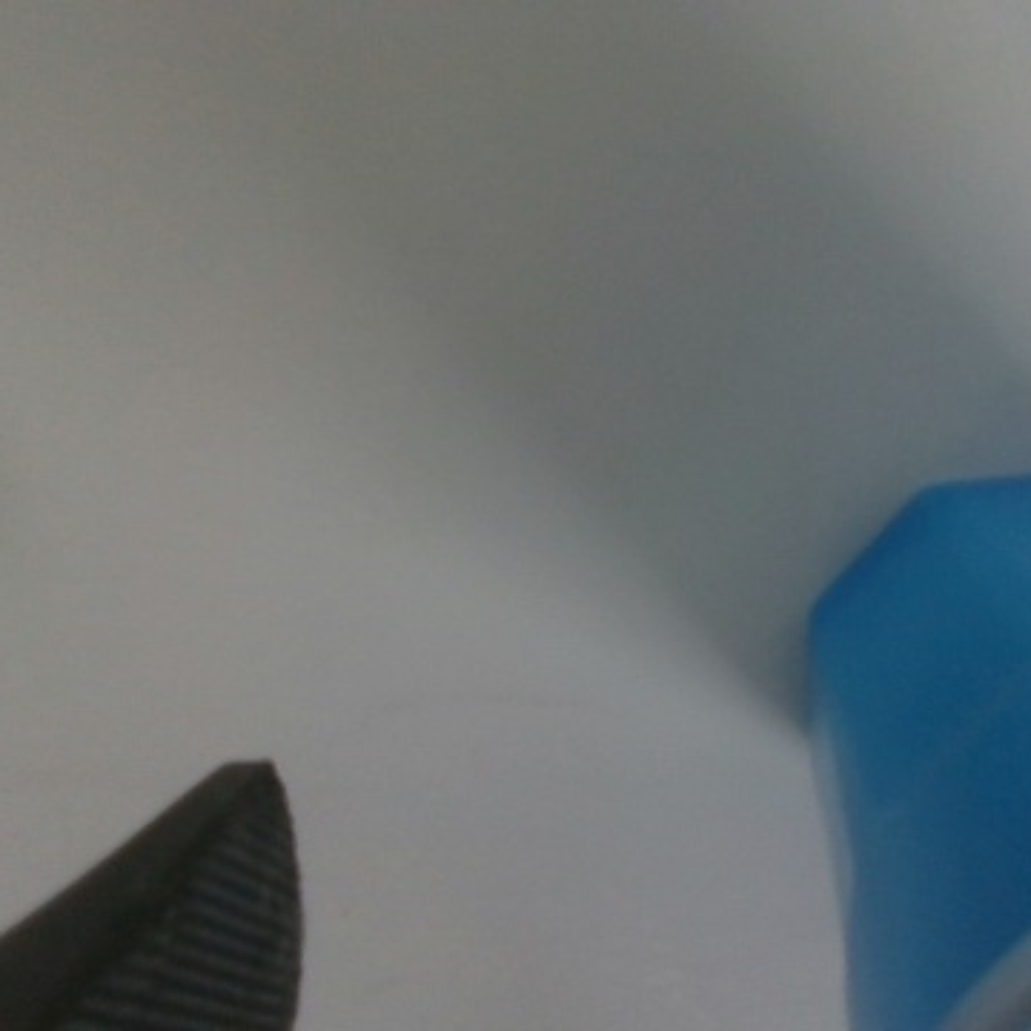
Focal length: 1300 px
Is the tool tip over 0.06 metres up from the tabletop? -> No.
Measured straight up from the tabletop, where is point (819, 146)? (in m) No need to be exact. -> 0.00
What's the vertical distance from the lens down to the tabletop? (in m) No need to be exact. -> 0.14
